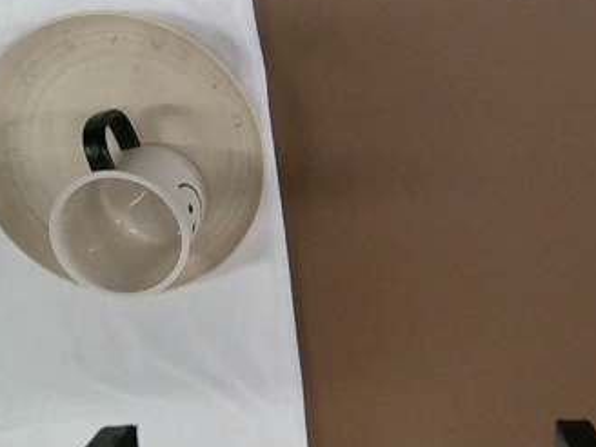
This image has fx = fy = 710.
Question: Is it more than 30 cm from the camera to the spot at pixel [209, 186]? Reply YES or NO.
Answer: YES.

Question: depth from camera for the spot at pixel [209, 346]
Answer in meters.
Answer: Roughly 0.634 m.

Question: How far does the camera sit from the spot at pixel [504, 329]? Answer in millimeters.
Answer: Roughly 602 mm.

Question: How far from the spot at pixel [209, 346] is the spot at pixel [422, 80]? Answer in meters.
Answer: Roughly 0.293 m.

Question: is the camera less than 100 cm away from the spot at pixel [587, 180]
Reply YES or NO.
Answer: YES.

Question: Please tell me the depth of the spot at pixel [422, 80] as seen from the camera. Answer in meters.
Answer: Roughly 0.536 m.

